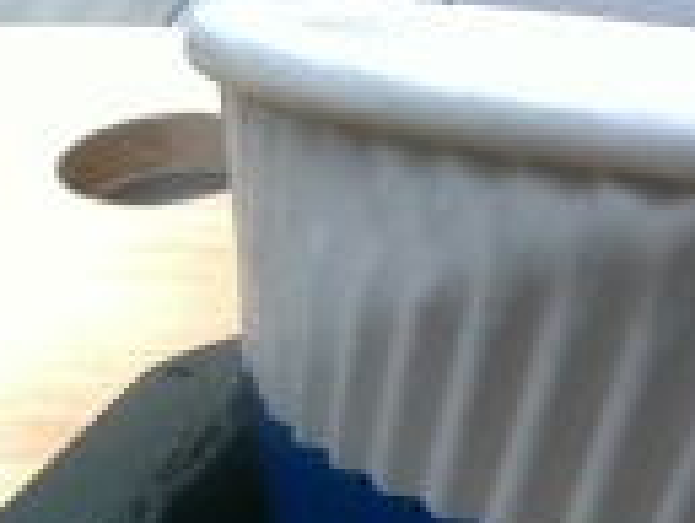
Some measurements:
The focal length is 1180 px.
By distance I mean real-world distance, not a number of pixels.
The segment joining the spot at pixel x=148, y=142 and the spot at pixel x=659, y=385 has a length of 10.7 inches.
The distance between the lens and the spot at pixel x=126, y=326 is 9.3 inches.
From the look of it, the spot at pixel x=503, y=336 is 2.1 inches from the camera.
